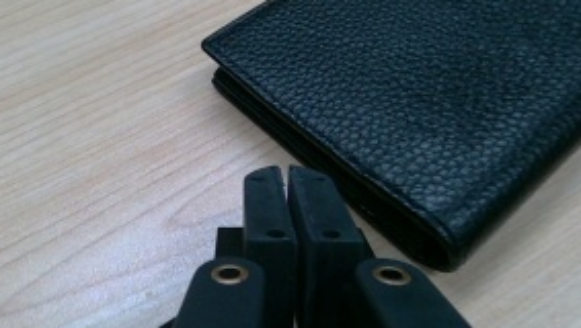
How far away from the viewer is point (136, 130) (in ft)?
0.457

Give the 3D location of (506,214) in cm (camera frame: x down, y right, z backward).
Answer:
(1.2, 5.1, -11.1)

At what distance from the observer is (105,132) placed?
0.139 m

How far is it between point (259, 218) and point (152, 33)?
0.113 meters

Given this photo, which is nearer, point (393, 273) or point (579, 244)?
point (393, 273)

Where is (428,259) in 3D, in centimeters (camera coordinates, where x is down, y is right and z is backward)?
(2.1, 2.9, -10.0)

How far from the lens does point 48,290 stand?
109mm

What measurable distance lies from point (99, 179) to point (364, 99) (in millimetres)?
80

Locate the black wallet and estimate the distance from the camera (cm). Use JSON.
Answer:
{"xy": [462, 64], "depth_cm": 11.6}

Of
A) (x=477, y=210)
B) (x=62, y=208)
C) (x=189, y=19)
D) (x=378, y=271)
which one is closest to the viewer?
(x=378, y=271)

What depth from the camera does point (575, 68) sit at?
0.372 ft

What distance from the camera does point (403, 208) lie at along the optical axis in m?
0.093

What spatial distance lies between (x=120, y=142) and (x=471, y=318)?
109 mm

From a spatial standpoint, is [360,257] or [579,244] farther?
[579,244]

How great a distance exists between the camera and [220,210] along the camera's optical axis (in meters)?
0.123

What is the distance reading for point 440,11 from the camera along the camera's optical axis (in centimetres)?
13.4

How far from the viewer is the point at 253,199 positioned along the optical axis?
3.41 inches

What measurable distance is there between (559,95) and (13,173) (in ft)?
0.497
